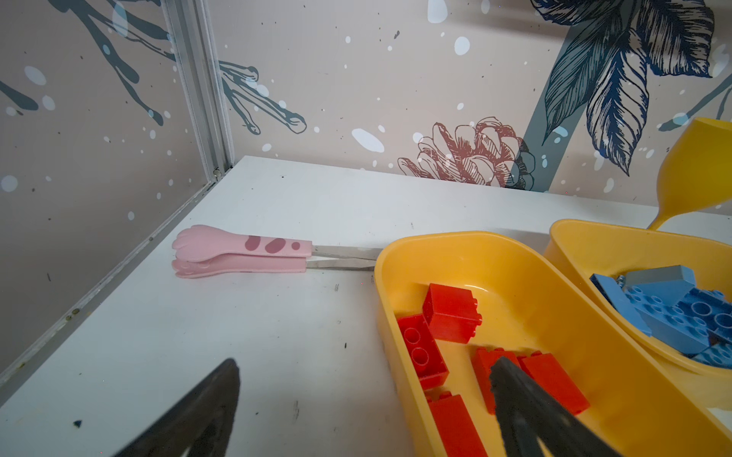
Question: what sideways move puts the gripper in line with the blue lego at pixel 667,283? Measure in centimeters. Format: JSON Count right as positive.
Answer: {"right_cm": 32.0}

Question: Robot self-check: advance 30 centimetres in gripper direction; still short of the blue lego at pixel 667,283? Format: JSON
Answer: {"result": false}

